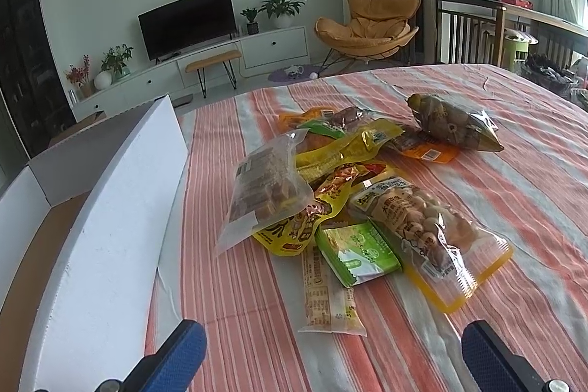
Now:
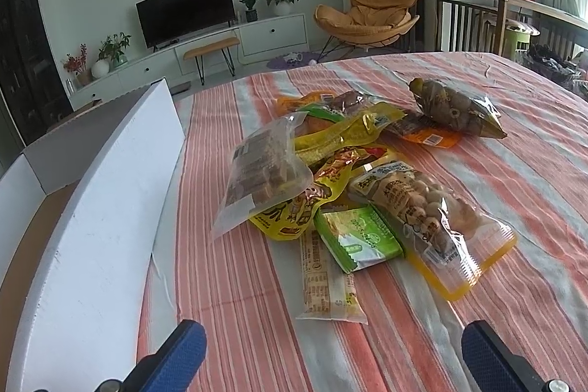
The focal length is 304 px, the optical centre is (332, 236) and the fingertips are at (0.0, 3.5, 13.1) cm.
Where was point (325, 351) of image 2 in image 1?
[326, 363]
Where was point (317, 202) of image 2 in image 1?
[318, 219]
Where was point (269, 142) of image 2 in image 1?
[271, 160]
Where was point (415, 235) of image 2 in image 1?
[413, 250]
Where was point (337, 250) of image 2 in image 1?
[337, 265]
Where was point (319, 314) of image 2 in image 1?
[320, 326]
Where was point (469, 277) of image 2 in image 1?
[465, 289]
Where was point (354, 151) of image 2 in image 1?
[353, 168]
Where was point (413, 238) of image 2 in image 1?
[411, 253]
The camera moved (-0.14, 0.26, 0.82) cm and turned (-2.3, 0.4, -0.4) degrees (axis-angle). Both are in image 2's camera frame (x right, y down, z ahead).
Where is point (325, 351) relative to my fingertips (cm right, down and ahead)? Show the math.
Match in image 1: (326, 363)
Lens distortion: small
Without the rotation = (326, 363) rotated by (2.3, -0.4, 0.4) degrees = (323, 349)
Parallax in x = 323 - 325 = -2 px, too small to triangulate
Depth ≈ 18.0 cm
Right of the camera ≈ -0.4 cm
Down from the camera ≈ 7.2 cm
From the fingertips = (right, down, depth) - fingertips = (-0.4, 7.2, 18.0) - (0.0, 3.5, 13.1) = (-0.4, 3.7, 4.9) cm
Would the fingertips close on that exact spot? no
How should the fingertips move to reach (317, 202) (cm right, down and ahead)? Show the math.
Match in image 1: (318, 219)
Lens distortion: small
Without the rotation = (318, 219) rotated by (2.3, -0.4, 0.4) degrees = (316, 207)
Parallax in y = 207 - 202 = 5 px, too small to triangulate
Depth ≈ 23.0 cm
Right of the camera = (x - centre x) · depth / focal length = (317 - 332) · 23.0 / 304 = -1.1 cm
Down from the camera = (y - centre y) · depth / focal length = (202 - 236) · 23.0 / 304 = -2.6 cm
From the fingertips = (right, down, depth) - fingertips = (-1.1, -2.6, 23.0) - (0.0, 3.5, 13.1) = (-1.1, -6.1, 9.9) cm
Would the fingertips close on that exact spot? no
